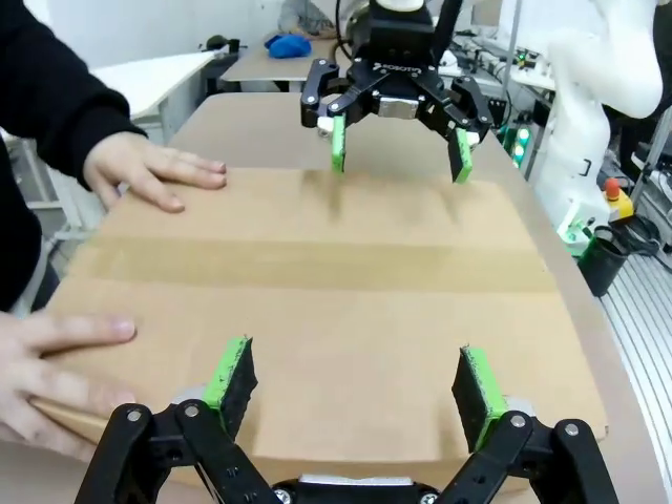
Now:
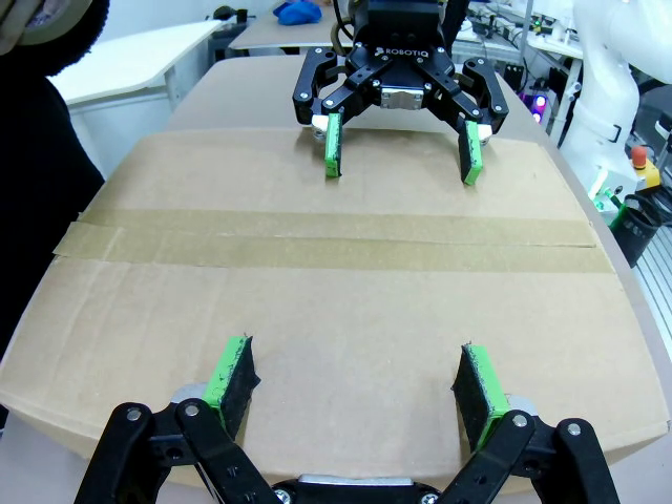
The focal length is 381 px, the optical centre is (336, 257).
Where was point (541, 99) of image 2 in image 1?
[524, 131]
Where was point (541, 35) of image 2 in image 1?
[524, 69]
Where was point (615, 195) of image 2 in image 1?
[587, 227]
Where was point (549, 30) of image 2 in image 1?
[532, 64]
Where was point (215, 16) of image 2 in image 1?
[208, 45]
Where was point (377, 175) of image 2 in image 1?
[346, 214]
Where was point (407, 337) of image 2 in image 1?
[362, 351]
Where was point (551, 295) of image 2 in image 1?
[493, 318]
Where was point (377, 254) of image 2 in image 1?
[341, 283]
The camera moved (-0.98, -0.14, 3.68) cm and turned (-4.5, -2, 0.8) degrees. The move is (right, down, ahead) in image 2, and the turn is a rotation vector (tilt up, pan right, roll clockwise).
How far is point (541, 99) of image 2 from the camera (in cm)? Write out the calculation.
Match in image 1: (524, 131)
Lens distortion: too large to triangulate
Estimated depth ≈ 172.9 cm
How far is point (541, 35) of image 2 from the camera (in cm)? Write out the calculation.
Match in image 1: (524, 69)
Lens distortion: too large to triangulate
Estimated depth ≈ 134.6 cm
